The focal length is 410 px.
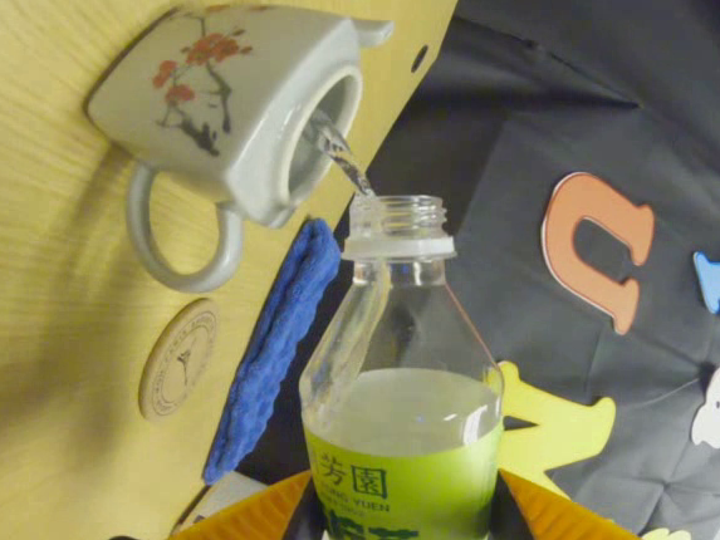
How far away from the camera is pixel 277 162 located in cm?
10.4

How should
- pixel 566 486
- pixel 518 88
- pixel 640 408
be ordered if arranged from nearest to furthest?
pixel 566 486, pixel 640 408, pixel 518 88

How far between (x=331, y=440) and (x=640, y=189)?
1.05 meters

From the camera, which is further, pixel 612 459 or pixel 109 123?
pixel 612 459

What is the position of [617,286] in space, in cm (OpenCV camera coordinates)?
(55.9, 3.3, 75.5)

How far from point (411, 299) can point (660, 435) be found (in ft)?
3.15

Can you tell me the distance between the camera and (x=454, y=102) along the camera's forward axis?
806 millimetres

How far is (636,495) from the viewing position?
61.7 cm

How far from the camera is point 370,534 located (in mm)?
99

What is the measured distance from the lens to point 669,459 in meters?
0.65

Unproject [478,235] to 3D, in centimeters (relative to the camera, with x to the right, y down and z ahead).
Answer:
(21.7, -7.5, 72.6)

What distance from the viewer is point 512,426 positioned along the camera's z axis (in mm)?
629

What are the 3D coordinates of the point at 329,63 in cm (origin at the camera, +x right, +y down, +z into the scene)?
(-1.1, -6.7, 10.1)

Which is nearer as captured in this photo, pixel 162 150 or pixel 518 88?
pixel 162 150

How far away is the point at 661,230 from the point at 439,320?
1026 millimetres

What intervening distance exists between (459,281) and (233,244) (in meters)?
0.62

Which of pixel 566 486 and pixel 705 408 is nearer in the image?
pixel 566 486

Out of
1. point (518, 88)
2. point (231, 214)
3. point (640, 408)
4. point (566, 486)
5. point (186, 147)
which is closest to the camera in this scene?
point (186, 147)

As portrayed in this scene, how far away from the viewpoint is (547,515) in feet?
0.29

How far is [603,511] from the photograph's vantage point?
1.960 ft

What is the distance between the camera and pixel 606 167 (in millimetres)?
817

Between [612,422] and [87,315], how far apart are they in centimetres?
87.6

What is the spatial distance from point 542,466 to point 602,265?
49.4cm
